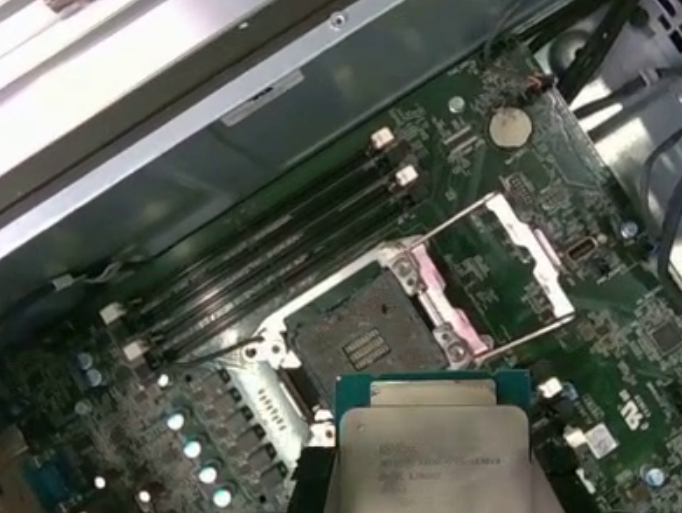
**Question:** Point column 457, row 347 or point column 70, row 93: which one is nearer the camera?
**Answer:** point column 457, row 347

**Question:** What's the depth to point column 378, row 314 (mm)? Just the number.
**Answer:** 326

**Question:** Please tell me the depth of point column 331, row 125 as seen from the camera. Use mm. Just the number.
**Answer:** 310

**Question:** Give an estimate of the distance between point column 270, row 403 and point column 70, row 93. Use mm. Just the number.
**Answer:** 193

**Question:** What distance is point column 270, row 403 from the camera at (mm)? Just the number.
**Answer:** 333

